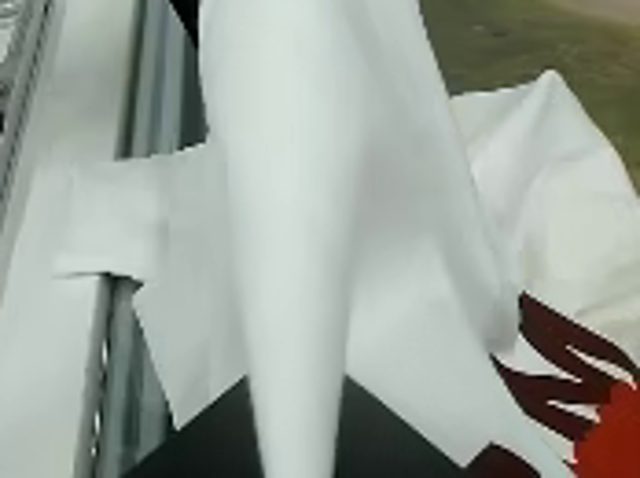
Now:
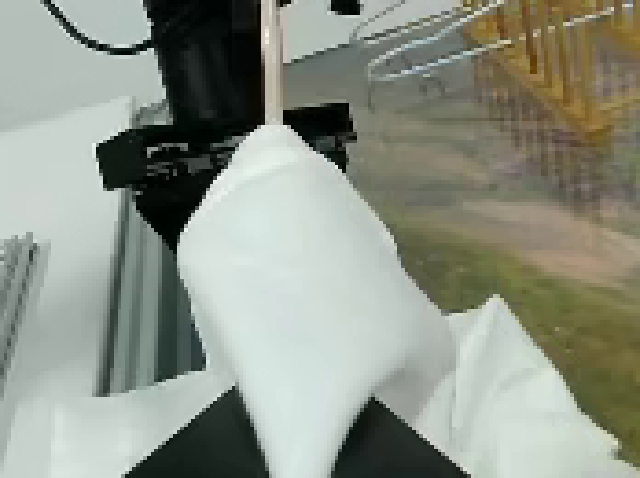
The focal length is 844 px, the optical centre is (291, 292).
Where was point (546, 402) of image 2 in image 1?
[602, 184]
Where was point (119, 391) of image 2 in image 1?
[140, 155]
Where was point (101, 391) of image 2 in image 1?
[122, 151]
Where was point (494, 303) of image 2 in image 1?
[548, 79]
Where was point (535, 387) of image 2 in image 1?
[590, 169]
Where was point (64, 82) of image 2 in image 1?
out of view
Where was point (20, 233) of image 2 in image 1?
out of view
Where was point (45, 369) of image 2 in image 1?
[63, 132]
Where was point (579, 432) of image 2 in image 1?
[635, 216]
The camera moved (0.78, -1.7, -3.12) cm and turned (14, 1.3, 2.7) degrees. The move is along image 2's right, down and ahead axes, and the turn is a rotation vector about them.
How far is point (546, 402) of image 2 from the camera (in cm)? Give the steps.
Match in image 1: (602, 184)
Lens distortion: small
With the camera's turn undone = (602, 184) rotated by (-14, -1.3, -2.7) degrees = (579, 377)
Shift in x = 579 − 546 = 33 px
Pixels from centre = 579 − 291 = 288 px
Depth = (focal length × move right − pixels from centre × move ahead) ÷ shift = (844 × 0.78 − 288 × (-3.12)) ÷ 33 = (658.32 − (-898.56)) ÷ 33 = 1556.88 ÷ 33 = 47.2 cm
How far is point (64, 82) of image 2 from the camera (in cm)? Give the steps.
Match in image 1: out of view, so can't triangulate
Estimated depth ≈ 111.6 cm
